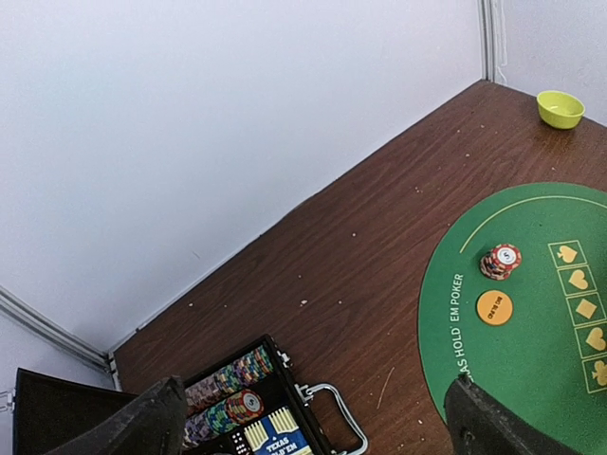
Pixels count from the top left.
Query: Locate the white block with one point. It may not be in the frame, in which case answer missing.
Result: missing
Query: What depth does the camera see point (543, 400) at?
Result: Roughly 26.8 centimeters.
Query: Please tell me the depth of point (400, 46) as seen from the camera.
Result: Roughly 54.9 centimeters.
